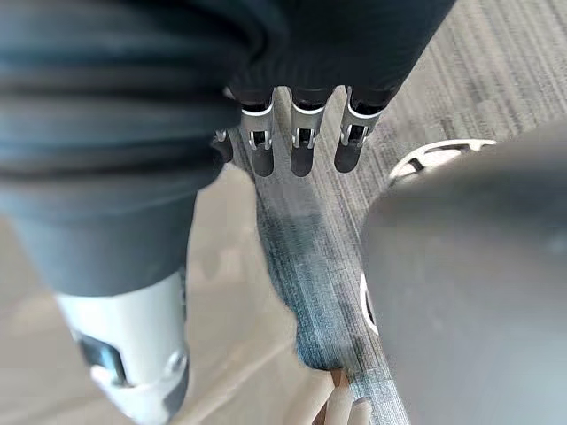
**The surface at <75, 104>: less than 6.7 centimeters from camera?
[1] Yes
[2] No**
[1] Yes

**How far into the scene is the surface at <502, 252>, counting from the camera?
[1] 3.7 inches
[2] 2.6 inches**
[1] 3.7 inches

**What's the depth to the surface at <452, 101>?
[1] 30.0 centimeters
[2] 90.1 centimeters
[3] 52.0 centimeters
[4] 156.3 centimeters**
[3] 52.0 centimeters

